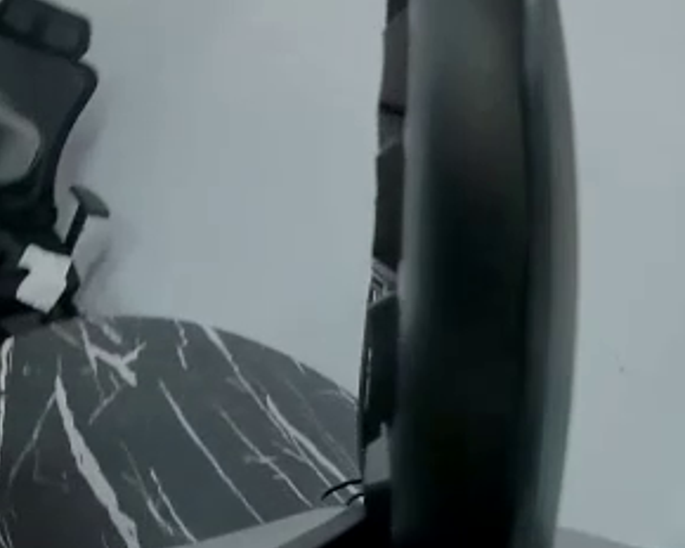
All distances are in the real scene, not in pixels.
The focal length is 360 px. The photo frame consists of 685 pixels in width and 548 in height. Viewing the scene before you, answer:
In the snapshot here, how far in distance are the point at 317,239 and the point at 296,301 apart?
6.01 inches

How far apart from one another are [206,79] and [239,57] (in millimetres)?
135

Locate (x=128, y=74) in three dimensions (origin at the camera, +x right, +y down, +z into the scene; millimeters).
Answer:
(-884, -831, 1336)

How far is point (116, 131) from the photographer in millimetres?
1317

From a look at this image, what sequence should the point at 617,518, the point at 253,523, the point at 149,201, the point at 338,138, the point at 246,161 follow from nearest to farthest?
the point at 253,523 < the point at 617,518 < the point at 338,138 < the point at 246,161 < the point at 149,201

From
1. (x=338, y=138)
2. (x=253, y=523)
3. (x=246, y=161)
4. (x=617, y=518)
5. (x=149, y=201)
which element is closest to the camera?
(x=253, y=523)

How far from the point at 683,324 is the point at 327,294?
746 mm

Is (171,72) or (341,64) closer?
(341,64)

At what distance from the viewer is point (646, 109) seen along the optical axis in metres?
0.55

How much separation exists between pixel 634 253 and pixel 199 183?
1.10m

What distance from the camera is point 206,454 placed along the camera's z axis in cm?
41.5

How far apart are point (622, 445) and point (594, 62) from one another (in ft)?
2.59

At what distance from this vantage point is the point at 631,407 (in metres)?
0.51

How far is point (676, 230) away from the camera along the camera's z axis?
508mm

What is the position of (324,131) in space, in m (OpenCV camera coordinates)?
(-0.047, -0.347, 0.865)

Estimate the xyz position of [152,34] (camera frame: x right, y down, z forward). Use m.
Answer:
(-0.781, -0.979, 1.296)

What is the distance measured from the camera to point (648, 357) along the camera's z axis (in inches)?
20.07

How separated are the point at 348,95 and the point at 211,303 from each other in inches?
25.26

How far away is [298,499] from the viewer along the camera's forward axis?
1.400 ft

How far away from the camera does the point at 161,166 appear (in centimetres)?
114.2

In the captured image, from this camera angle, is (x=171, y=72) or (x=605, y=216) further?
(x=171, y=72)

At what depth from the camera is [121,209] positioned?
1.23 meters
